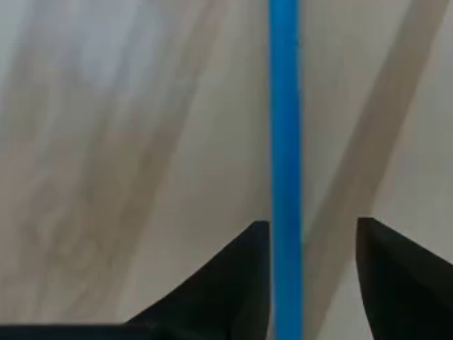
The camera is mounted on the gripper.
Are my finger tips less than 8 cm off from the thin blue colored pencil at pixel (282,118)?
A) Yes
B) No
A) Yes

